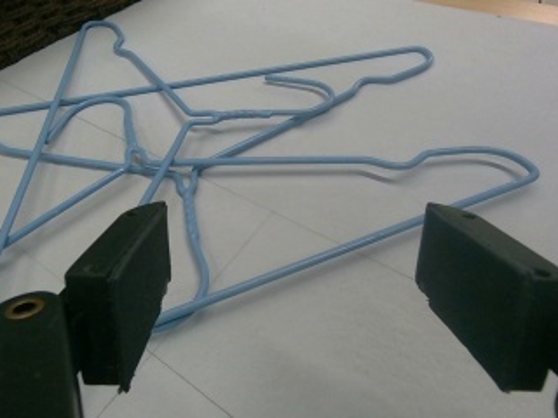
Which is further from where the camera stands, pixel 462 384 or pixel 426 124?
pixel 426 124

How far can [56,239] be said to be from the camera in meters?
0.196

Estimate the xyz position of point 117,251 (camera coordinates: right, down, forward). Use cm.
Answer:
(-3.2, 0.8, 7.3)

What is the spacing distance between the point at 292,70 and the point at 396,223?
162 mm

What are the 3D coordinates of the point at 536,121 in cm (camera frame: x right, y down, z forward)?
(16.5, -5.7, 25.1)

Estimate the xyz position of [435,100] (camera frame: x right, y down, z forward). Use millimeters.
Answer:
(108, -76, 269)

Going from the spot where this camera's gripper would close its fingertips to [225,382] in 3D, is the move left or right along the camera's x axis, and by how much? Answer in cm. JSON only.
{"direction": "left", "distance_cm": 2.4}

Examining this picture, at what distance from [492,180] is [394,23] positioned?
0.199 meters

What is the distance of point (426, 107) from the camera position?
0.263 metres

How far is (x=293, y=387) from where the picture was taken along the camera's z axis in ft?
0.484

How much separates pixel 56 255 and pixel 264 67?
206 mm

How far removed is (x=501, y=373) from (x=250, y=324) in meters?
0.108

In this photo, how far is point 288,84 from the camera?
286 millimetres

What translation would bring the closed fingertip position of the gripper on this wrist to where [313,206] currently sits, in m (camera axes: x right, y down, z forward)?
(0.015, -0.008, 0.095)

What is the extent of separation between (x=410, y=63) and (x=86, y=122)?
0.248 metres

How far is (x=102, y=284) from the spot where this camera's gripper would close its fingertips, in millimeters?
59

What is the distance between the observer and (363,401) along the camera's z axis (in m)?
0.144

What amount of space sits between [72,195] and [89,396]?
11.9 centimetres

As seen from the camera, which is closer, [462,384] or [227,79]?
[462,384]

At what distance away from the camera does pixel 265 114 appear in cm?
25.8

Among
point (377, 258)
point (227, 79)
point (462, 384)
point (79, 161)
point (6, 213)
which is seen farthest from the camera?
point (227, 79)

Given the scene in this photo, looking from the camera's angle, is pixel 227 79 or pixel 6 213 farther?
pixel 227 79

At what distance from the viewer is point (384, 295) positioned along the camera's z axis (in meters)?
0.173

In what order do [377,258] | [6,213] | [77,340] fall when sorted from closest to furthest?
[77,340] → [377,258] → [6,213]

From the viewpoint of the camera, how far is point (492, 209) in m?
0.203

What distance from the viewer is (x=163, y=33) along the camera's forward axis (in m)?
0.346

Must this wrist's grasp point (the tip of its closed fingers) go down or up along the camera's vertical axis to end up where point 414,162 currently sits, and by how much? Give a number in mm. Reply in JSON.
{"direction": "up", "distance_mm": 33}
